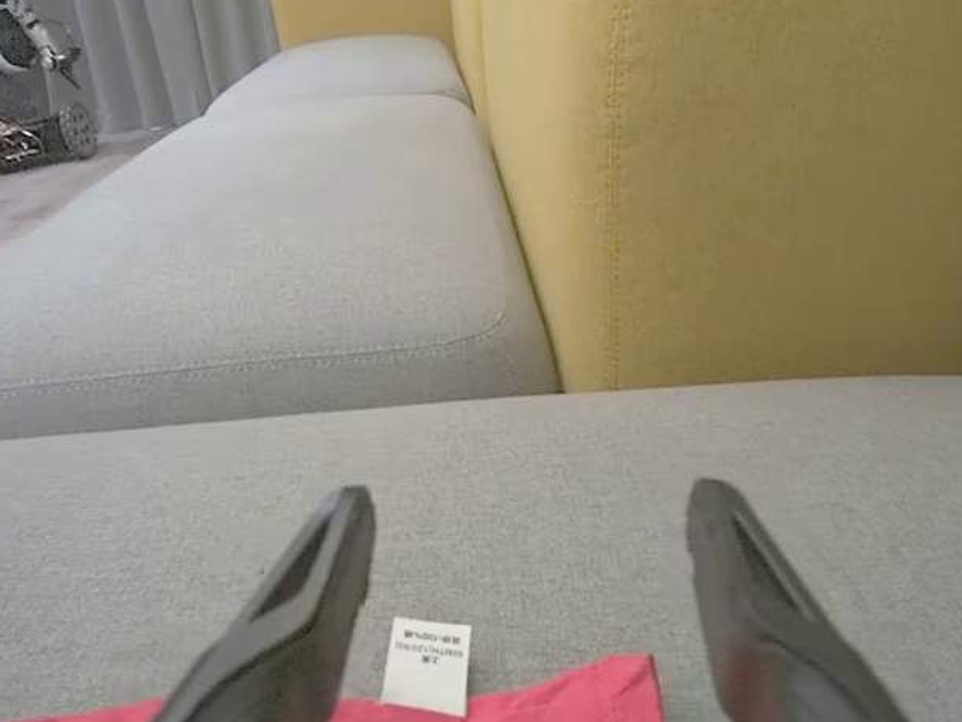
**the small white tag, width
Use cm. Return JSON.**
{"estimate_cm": 2.6}

